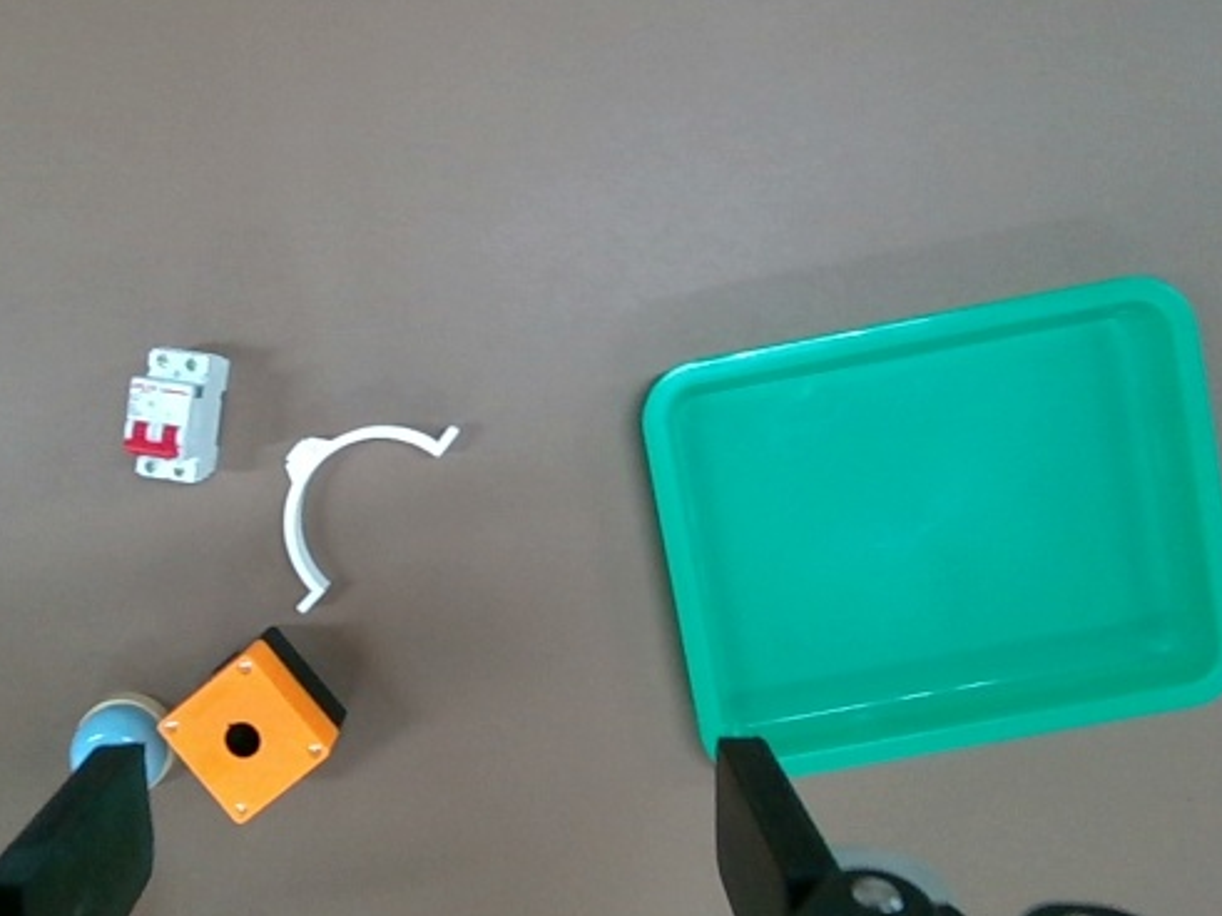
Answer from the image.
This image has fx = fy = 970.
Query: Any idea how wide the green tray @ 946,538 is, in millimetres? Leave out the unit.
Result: 336
